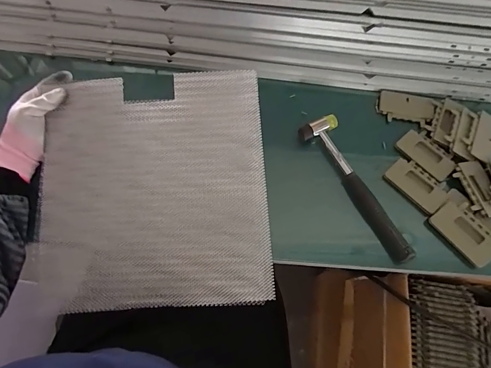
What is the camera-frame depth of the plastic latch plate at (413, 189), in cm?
47.5
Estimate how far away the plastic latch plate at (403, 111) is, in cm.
52.6
